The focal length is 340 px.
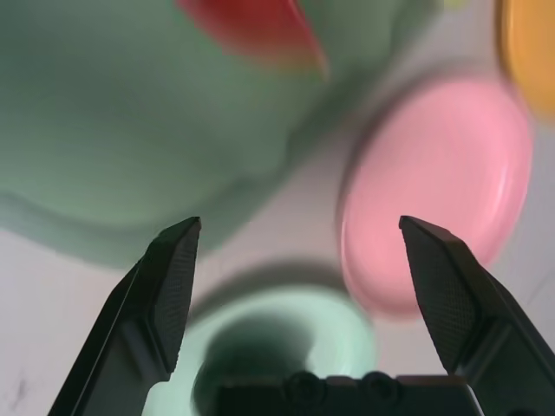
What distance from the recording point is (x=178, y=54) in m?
0.170

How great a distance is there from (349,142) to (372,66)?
0.048 meters

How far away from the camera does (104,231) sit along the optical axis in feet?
0.601

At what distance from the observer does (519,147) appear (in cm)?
26.9

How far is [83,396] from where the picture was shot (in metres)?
0.062

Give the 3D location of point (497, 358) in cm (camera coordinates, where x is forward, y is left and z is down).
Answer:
(7.6, -5.1, 3.4)

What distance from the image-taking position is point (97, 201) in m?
0.177

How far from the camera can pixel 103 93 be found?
0.163 metres

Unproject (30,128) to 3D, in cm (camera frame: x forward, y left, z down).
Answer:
(15.6, 11.2, -3.7)

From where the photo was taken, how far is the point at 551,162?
31.0 centimetres

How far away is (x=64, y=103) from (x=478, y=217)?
29.7 centimetres

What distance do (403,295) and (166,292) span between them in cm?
23.6

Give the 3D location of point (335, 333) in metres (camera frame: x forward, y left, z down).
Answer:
(0.260, -0.048, 0.096)

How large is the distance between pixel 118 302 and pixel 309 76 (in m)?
0.162

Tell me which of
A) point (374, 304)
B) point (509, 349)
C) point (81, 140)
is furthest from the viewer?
point (374, 304)

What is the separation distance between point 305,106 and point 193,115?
0.065m

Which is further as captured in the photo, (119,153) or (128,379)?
(119,153)

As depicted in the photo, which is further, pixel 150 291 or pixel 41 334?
pixel 41 334

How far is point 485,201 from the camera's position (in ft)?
0.907

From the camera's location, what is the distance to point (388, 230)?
0.249m

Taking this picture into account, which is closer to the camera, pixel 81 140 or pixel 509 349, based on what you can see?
pixel 509 349

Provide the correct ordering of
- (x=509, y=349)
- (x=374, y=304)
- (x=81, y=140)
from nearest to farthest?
(x=509, y=349) → (x=81, y=140) → (x=374, y=304)

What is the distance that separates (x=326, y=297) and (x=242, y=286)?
2.39 inches
